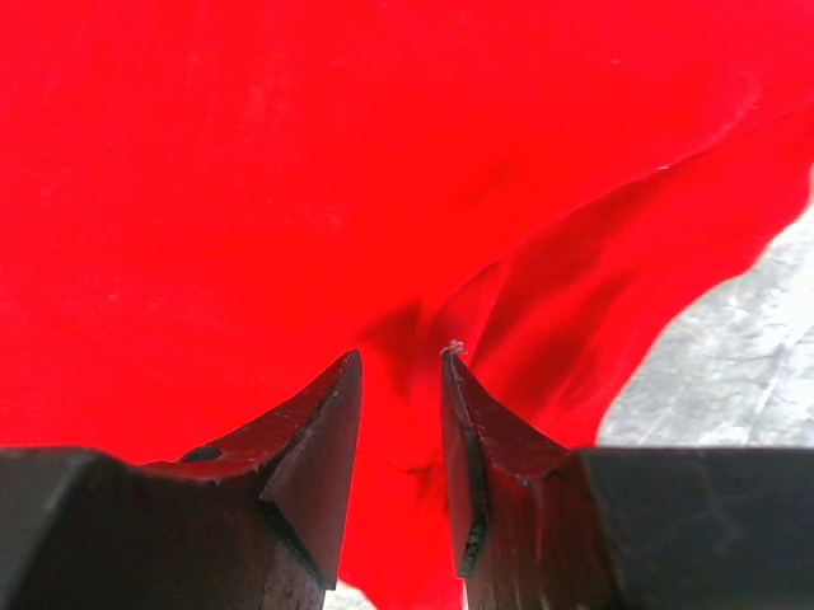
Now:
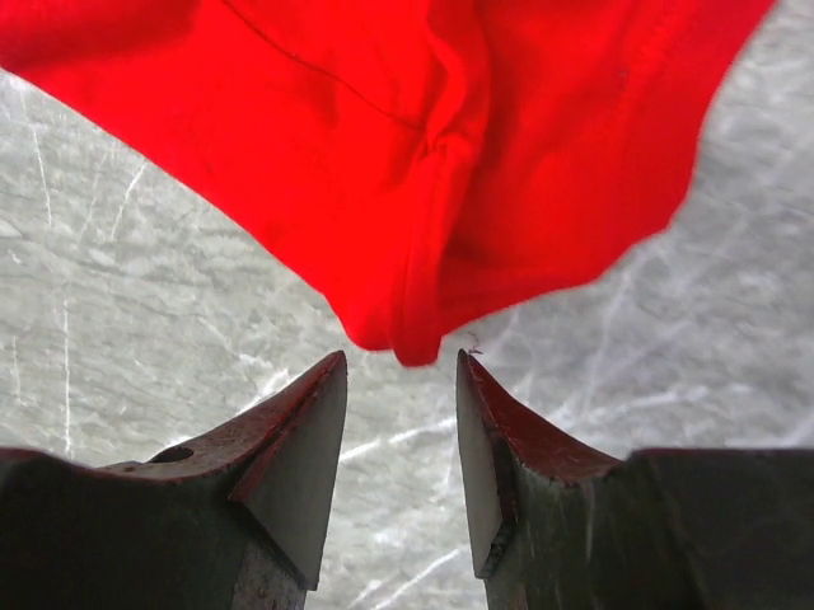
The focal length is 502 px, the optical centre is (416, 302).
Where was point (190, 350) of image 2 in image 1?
out of view
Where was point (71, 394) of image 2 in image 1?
out of view
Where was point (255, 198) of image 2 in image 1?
hidden
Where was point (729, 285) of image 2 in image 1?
hidden
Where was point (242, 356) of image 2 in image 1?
out of view
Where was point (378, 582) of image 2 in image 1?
out of view
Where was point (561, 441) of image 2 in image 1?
on the gripper
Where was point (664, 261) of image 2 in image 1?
hidden
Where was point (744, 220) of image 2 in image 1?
hidden
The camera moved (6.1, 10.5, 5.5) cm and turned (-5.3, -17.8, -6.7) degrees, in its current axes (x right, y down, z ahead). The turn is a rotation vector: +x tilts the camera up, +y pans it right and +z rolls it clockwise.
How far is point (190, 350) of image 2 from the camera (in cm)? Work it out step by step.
Same point in image 1: out of view, so can't triangulate
Depth ≈ 20.2 cm
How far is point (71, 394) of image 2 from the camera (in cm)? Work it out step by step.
Same point in image 1: out of view, so can't triangulate
Depth ≈ 22.0 cm
